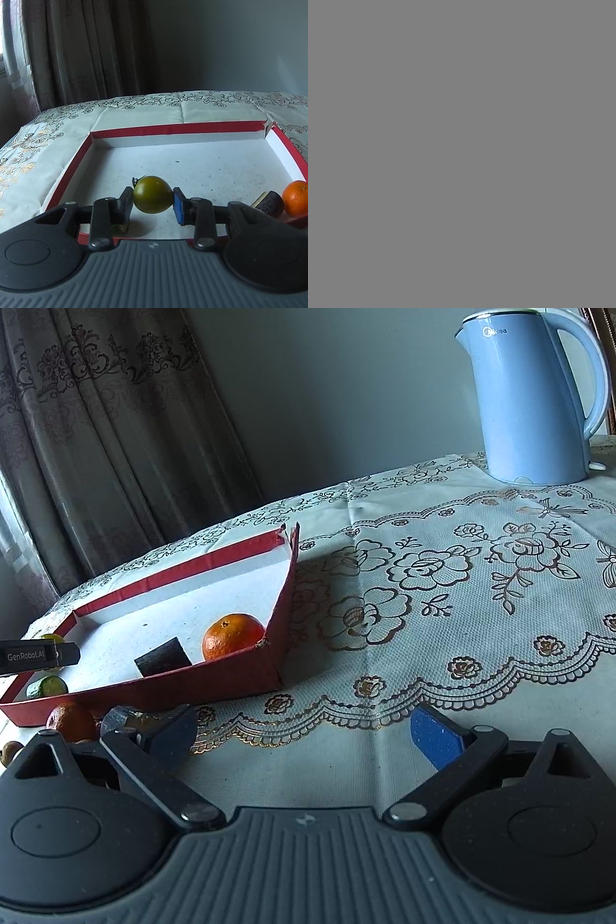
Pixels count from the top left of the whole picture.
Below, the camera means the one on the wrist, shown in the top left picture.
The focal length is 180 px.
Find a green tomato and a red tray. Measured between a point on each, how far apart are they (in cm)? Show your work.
Green tomato: pixel (152, 198), depth ~ 13.1 cm
Red tray: pixel (69, 173), depth ~ 21.5 cm
Difference across the image ~ 10.9 cm
Depth difference = 21.5 - 13.1 = 8.4 cm
Distance = sqrt(difference across the image**2 + depth difference**2) = sqrt(10.9**2 + 8.4**2) = 13.8 cm
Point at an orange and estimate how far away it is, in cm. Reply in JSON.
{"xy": [298, 198], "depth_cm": 13.9}
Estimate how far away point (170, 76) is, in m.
1.151
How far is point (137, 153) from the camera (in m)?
0.283
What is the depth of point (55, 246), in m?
0.052
